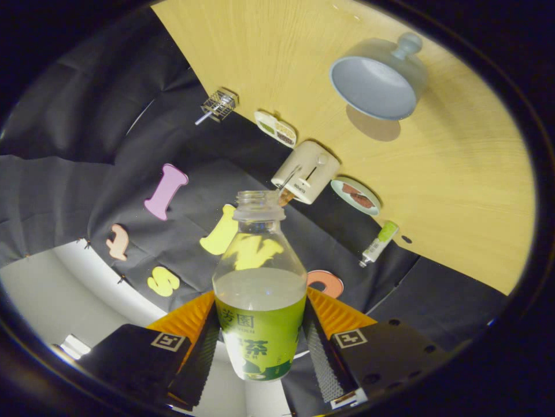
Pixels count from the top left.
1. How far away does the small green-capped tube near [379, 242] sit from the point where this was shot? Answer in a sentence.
Measured from the camera, the small green-capped tube near [379, 242] is 60.9 centimeters away.
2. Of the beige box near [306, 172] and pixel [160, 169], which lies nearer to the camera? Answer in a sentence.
Between the beige box near [306, 172] and pixel [160, 169], the one more in the foreground is the beige box near [306, 172].
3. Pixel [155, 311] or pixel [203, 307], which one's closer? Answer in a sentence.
Comparing pixel [203, 307] with pixel [155, 311], the nearer to the camera is pixel [203, 307].
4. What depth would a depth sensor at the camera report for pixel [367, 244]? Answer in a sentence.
The distance between the lens and pixel [367, 244] is 81.7 centimeters.
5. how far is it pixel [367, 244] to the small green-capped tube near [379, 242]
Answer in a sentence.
The straight-line distance between pixel [367, 244] and the small green-capped tube near [379, 242] is 22.3 centimeters.
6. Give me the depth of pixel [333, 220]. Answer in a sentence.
Pixel [333, 220] is at a depth of 79.1 centimeters.
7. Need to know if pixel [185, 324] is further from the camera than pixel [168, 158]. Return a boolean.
False
